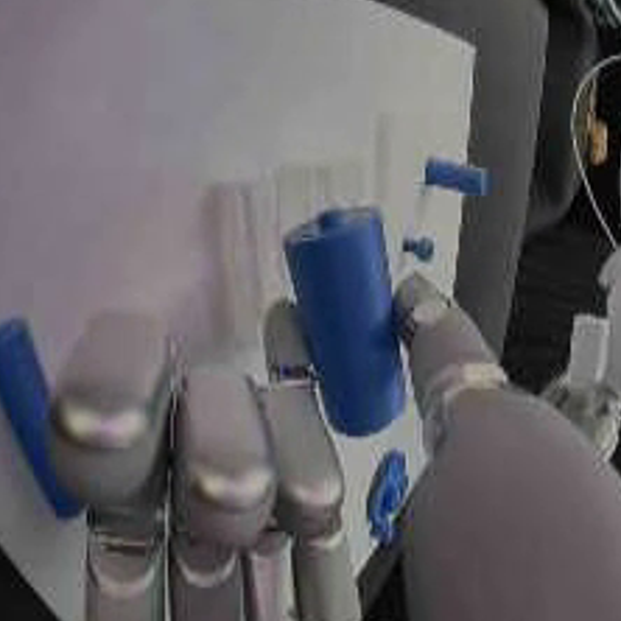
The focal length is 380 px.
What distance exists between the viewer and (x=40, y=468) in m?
0.089

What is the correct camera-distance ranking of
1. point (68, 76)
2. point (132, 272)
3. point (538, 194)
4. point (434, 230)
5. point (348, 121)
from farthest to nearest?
point (538, 194) > point (434, 230) > point (348, 121) > point (132, 272) > point (68, 76)

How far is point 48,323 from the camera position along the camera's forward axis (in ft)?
0.327

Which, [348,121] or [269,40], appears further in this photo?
[348,121]

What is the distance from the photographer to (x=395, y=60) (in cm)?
20.2

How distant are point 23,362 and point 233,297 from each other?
84 millimetres

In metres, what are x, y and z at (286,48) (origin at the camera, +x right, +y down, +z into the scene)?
(-0.011, -0.087, 0.146)

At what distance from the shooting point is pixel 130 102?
0.107 meters

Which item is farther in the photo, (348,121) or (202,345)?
(348,121)

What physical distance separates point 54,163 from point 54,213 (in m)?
0.011

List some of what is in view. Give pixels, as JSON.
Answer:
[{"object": "blue cylinder", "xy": [345, 317]}]

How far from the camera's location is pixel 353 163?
192 mm

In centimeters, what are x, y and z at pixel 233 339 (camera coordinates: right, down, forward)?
(-3.2, 0.9, 15.7)

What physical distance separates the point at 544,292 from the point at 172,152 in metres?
1.982

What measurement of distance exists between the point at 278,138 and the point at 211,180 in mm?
35

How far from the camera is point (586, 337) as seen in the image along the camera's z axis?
0.273 meters

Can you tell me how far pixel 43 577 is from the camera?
0.102m

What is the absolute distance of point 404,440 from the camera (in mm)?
342
